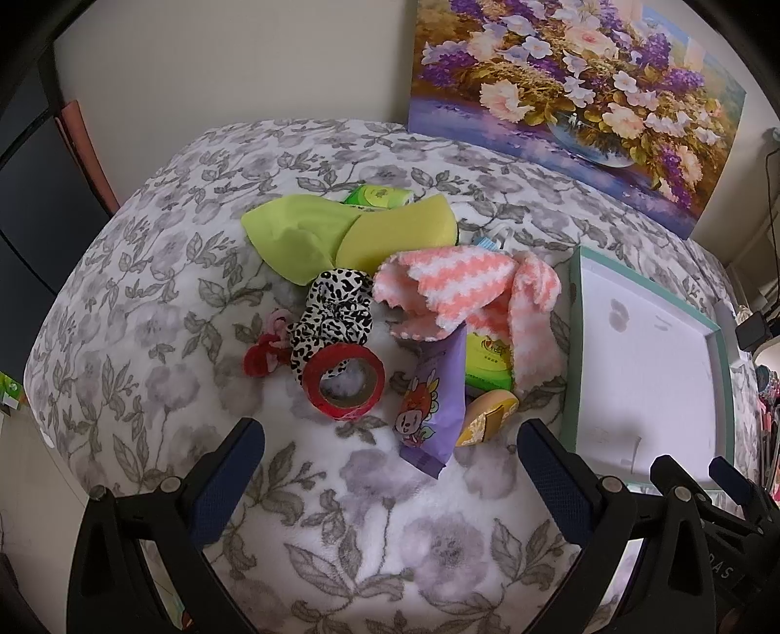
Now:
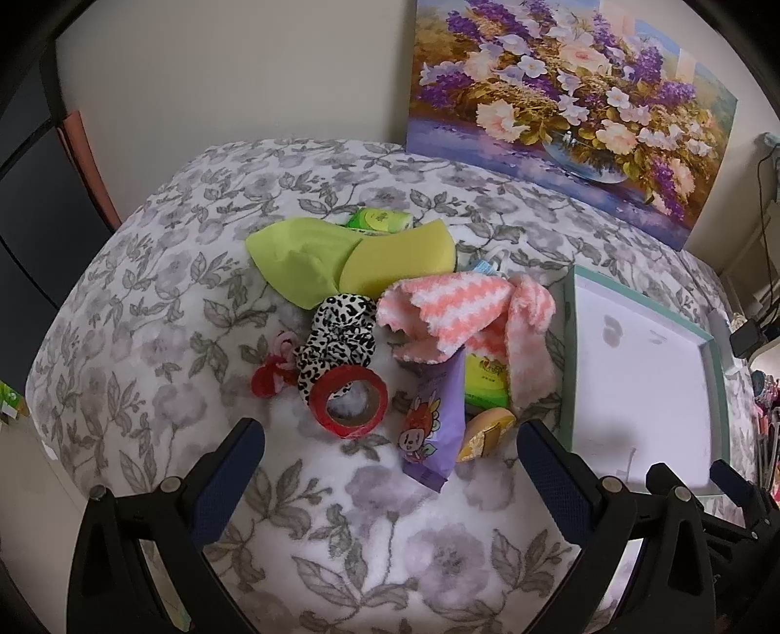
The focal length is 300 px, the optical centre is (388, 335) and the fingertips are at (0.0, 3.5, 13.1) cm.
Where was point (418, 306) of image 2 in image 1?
[416, 279]
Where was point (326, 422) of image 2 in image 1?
[319, 403]
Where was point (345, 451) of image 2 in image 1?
[340, 433]
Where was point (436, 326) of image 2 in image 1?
[435, 300]
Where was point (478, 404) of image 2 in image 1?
[479, 386]
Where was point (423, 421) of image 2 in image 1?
[421, 402]
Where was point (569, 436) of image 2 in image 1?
[573, 424]
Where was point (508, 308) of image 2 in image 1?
[512, 285]
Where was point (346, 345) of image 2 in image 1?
[341, 322]
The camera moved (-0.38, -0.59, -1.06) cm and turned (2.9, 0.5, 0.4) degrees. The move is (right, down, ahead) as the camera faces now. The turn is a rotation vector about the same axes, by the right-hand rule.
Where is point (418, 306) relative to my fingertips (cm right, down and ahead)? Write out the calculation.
Same point in image 1: (416, 279)
Lens distortion: small
Without the rotation = (416, 279) rotated by (-2.9, -0.5, -0.4) degrees = (413, 294)
Parallax in y = 294 − 306 = -12 px
Pixels from centre = 294 − 335 = -41 px
Depth = (focal length × move down − pixels from centre × move ahead) / parallax = (300 × (-0.59) − (-41) × (-1.06)) / (-12) = (-177 − 43.46) / (-12) = -220.46 / (-12) = 18.4 cm
Right of the camera = (x − centre x) × depth / focal length = (418 − 388) × 18.4 / 300 = 1.8 cm
Down from the camera = (y − centre y) × depth / focal length = (306 − 335) × 18.4 / 300 = -1.8 cm
From the fingertips = (right, down, depth) − fingertips = (1.8, -1.8, 18.4) − (0.0, 3.5, 13.1) = (1.8, -5.3, 5.3) cm
Between the fingers? no
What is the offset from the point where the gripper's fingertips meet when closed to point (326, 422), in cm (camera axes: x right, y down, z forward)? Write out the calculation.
Same point in image 1: (319, 403)
Lens distortion: small
Without the rotation = (319, 403) rotated by (-2.9, -0.5, -0.4) degrees = (316, 420)
Parallax in x = 316 − 326 = -10 px
Pixels from centre = 316 − 388 = -72 px
Depth = (focal length × move right − pixels from centre × move ahead) / parallax = (300 × (-0.38) − (-72) × (-1.06)) / (-10) = (-114 − 76.32) / (-10) = -190.32 / (-10) = 19.0 cm
Right of the camera ≈ -4.1 cm
Down from the camera ≈ 5.8 cm
From the fingertips = (right, down, depth) − fingertips = (-4.1, 5.8, 19.0) − (0.0, 3.5, 13.1) = (-4.1, 2.3, 5.9) cm
Between the fingers? no
